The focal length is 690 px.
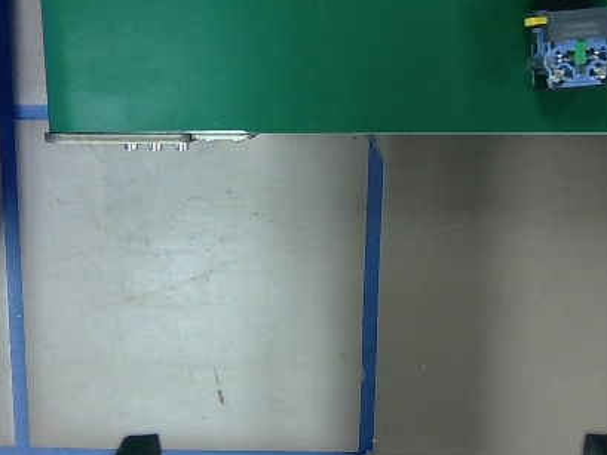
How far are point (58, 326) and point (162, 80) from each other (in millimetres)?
202

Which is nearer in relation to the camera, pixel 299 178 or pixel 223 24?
pixel 223 24

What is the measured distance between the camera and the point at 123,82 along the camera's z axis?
0.370 metres

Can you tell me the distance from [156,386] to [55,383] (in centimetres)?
6.9

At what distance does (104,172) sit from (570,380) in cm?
34.5

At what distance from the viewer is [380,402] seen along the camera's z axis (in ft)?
1.577

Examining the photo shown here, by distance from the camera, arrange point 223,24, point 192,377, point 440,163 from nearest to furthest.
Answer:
point 223,24
point 440,163
point 192,377

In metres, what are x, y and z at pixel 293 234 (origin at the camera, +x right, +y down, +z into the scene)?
(-0.007, 0.005, 0.459)

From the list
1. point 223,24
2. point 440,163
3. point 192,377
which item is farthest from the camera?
point 192,377

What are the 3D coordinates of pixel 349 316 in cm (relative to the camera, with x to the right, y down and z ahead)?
(3.1, 6.0, 46.9)

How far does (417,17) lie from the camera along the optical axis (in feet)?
1.183

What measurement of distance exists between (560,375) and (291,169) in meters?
0.233

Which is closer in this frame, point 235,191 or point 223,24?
point 223,24

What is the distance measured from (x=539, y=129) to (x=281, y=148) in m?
0.163

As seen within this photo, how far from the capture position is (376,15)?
36.1 cm

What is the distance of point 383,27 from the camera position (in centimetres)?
36.2

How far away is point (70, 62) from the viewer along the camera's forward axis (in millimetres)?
369

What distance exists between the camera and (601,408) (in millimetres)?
478

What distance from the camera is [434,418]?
1.581ft

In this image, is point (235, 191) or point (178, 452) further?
point (178, 452)

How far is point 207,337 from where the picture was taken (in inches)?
18.67

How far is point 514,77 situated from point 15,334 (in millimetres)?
362

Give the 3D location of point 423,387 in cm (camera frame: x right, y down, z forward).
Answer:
(8.3, 11.1, 47.8)
